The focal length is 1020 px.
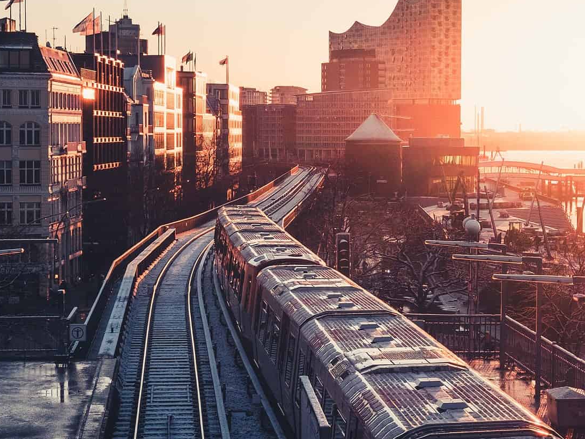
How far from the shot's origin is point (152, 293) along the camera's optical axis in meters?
41.6

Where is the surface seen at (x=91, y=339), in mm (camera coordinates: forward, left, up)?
(30241, 5737, -3467)

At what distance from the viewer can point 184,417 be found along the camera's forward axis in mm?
23991

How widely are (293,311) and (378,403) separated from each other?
8242 mm

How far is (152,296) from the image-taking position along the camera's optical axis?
40614 mm

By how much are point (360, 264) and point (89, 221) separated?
25.5 meters

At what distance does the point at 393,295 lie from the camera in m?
44.4

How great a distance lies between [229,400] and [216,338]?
7.79 meters

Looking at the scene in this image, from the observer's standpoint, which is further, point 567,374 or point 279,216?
point 279,216

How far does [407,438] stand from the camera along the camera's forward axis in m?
11.7

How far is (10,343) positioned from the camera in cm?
3822

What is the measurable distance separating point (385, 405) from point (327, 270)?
14.3m

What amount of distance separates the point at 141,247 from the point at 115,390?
96.5 ft

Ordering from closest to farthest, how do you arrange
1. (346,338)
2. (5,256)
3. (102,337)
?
1. (346,338)
2. (102,337)
3. (5,256)

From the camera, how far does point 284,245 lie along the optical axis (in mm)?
33357

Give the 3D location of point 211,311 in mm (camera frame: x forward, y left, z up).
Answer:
(38708, 2984, -3436)

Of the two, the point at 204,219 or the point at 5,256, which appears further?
the point at 204,219

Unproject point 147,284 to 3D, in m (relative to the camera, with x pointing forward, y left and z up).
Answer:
(44.68, 6.15, -2.79)

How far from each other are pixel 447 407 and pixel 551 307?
26.8 meters

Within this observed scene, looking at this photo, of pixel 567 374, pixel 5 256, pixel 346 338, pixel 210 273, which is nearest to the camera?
pixel 346 338

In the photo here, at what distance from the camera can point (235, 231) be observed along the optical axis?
37999 millimetres

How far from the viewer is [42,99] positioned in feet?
205
